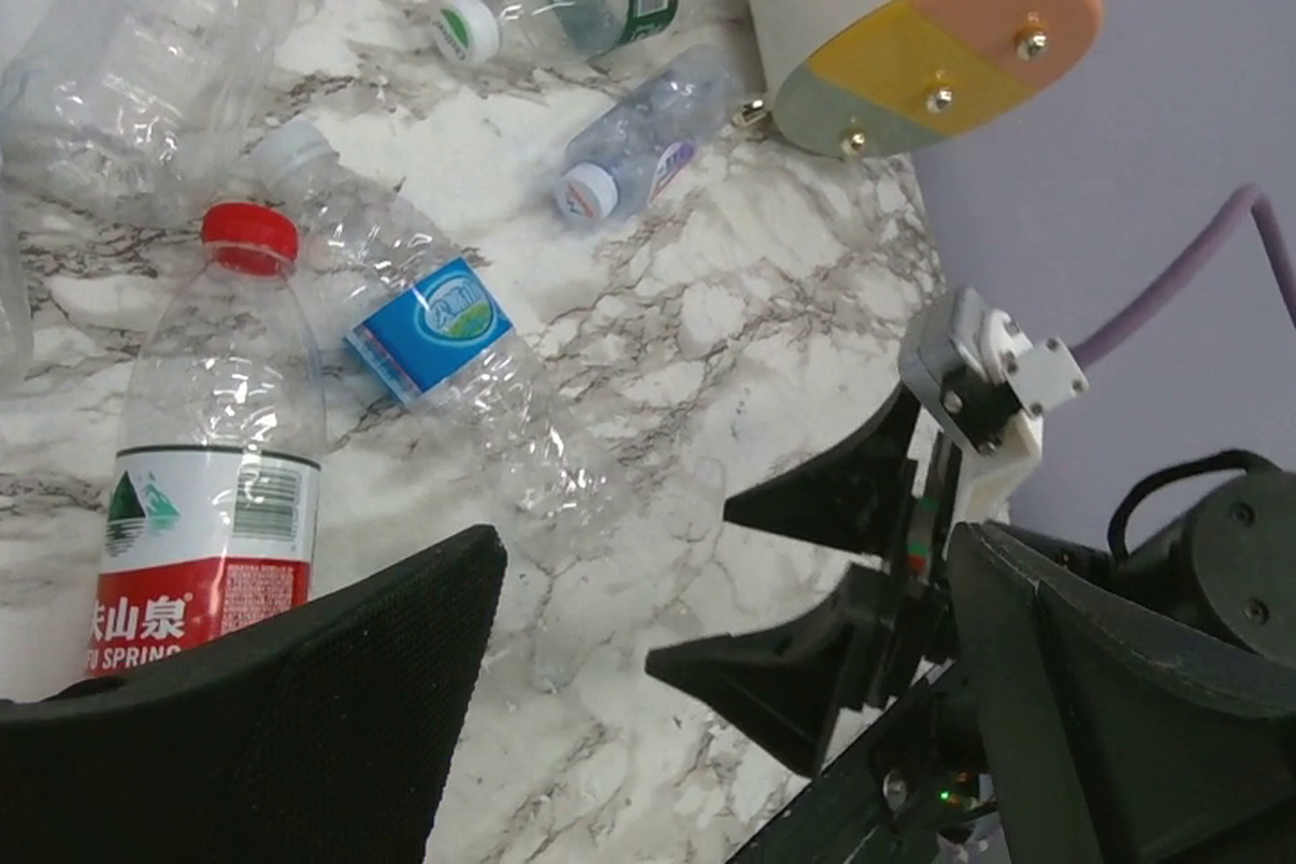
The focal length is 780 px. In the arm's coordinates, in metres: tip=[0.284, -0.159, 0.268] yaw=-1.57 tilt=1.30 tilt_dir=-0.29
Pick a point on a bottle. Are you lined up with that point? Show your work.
Bottle: pixel (222, 427)
Spot straight below the gripper: (274, 616)
Gap right in the image ~ -0.043 m
Gap up in the image ~ 0.058 m
Image right, in the arm's axes = (cos(yaw), sin(yaw)) = (cos(-1.57), sin(-1.57)) = (0.001, -1.000)
Image up, in the arm's axes = (-sin(yaw), cos(yaw)) = (1.000, 0.001)
Move = gap right * image right + gap up * image up = -0.043 * (0.001, -1.000) + 0.058 * (1.000, 0.001) = (0.058, 0.043) m
Goal = tip + move = (0.284, -0.159) + (0.058, 0.043) = (0.342, -0.116) m
Length of the move = sqrt(0.058**2 + 0.043**2) = 0.072 m
Lined up (within 0.02 m)? 0.072 >= 0.02, so no
